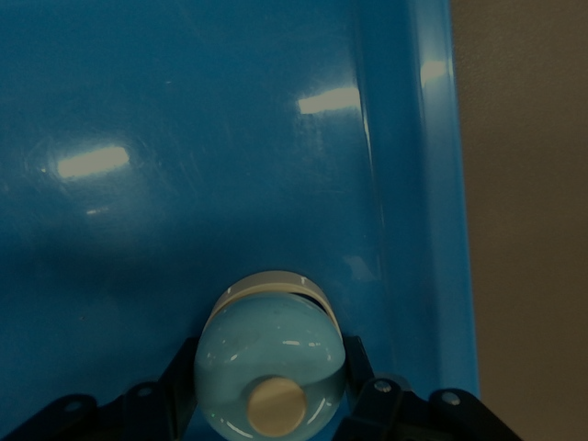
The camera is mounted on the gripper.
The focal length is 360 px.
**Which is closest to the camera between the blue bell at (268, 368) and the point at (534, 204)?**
Should be the blue bell at (268, 368).

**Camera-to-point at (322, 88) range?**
I'd estimate 0.14 meters.

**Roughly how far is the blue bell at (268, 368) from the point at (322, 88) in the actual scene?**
Close to 0.11 meters.

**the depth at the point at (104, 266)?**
Looks like 0.15 meters.

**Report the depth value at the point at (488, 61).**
The camera is 0.15 meters from the point at (488, 61).

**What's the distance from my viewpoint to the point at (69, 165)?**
About 0.14 meters from the camera.

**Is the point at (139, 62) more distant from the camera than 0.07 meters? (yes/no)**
yes

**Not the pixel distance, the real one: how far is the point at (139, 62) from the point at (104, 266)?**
I'd say 0.09 meters.

